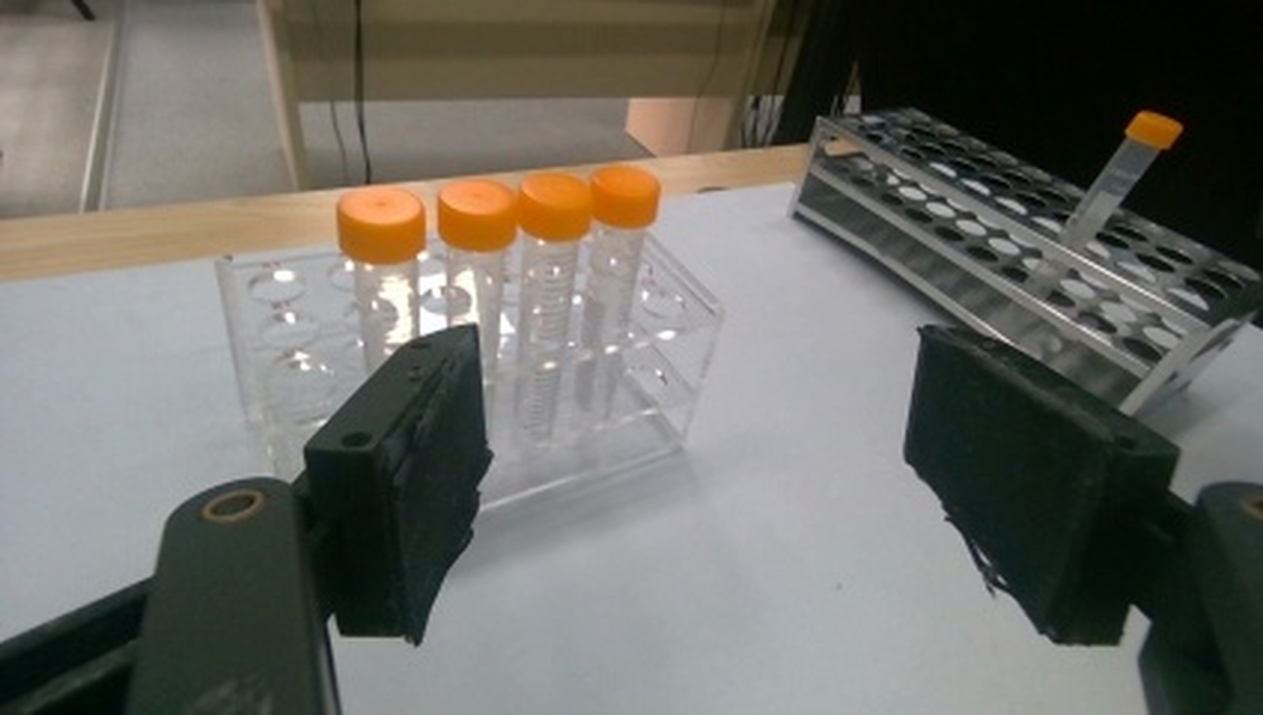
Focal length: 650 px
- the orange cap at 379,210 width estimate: 0.8 inches
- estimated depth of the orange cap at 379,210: 6.1 inches
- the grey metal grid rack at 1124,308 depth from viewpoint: 12.8 inches
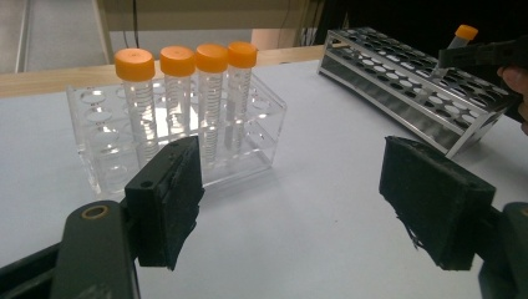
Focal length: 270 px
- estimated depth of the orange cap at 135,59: 5.8 inches
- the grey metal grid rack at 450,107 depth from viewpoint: 12.9 inches
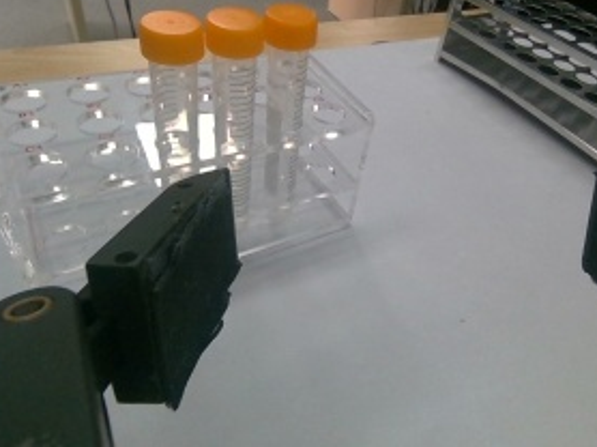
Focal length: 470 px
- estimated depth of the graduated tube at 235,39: 6.5 inches
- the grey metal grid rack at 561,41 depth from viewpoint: 14.0 inches
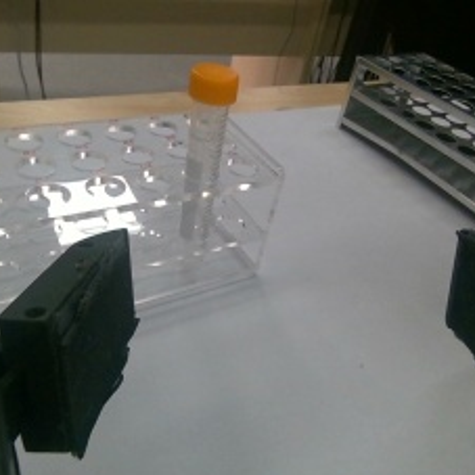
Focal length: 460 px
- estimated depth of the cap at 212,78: 7.3 inches
